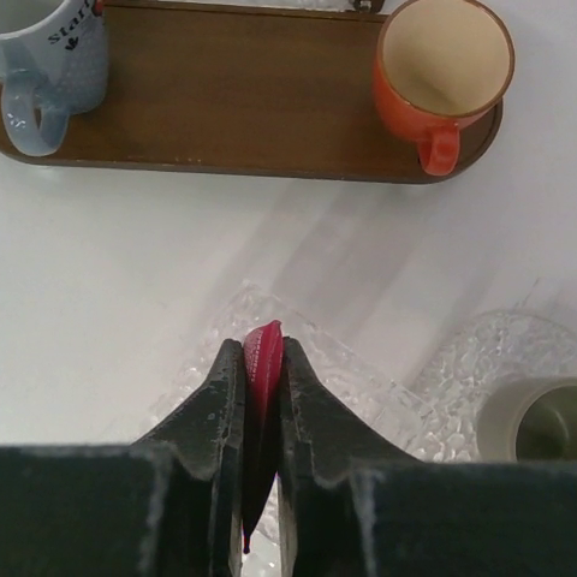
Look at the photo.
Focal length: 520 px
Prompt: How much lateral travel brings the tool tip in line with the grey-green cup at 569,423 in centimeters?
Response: 16.0 cm to the right.

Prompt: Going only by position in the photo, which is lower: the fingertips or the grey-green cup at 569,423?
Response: The grey-green cup at 569,423.

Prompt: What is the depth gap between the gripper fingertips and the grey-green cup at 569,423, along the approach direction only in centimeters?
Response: 3.4 cm.

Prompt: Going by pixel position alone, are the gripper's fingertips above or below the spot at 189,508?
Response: Above.

